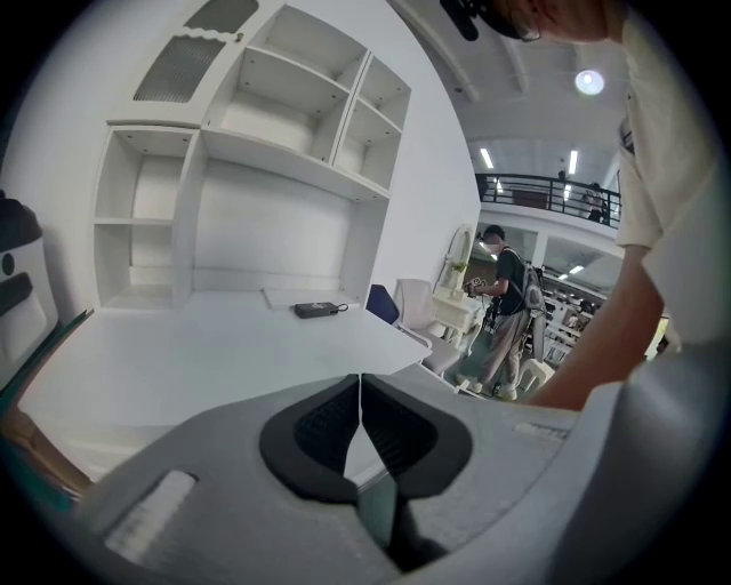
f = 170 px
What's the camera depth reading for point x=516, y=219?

3.125 m.

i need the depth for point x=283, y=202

0.653 m.

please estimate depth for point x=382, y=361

0.438 m.

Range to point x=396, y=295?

1.323 m.

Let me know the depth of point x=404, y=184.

1.042 m.

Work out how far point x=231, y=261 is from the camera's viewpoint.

0.598 m.

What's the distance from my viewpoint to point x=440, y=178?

1.270 m.

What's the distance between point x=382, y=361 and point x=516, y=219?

4.871 m.

